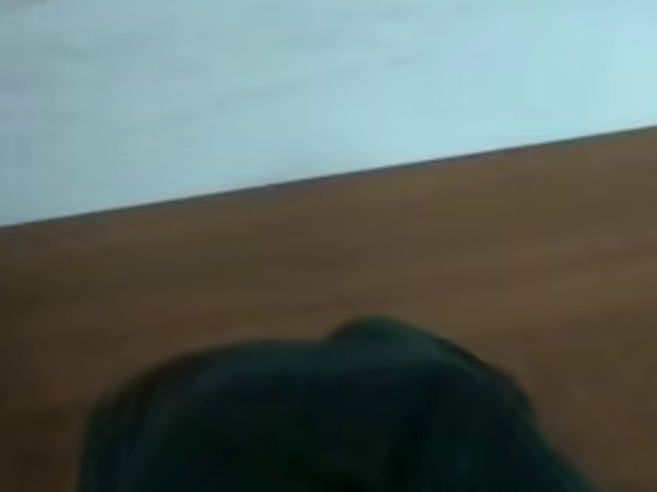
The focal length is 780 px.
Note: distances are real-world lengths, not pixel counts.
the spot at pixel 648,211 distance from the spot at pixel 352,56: 22 cm.
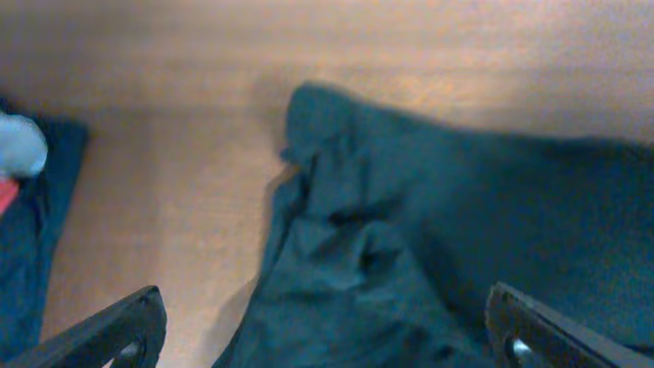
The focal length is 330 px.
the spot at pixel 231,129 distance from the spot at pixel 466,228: 22 cm.
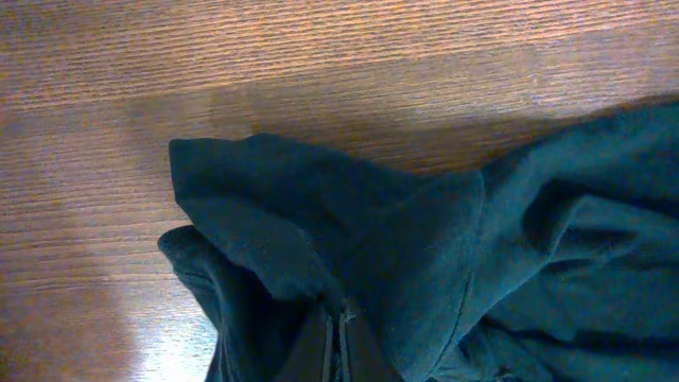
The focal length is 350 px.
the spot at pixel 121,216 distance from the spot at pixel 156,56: 9 cm.
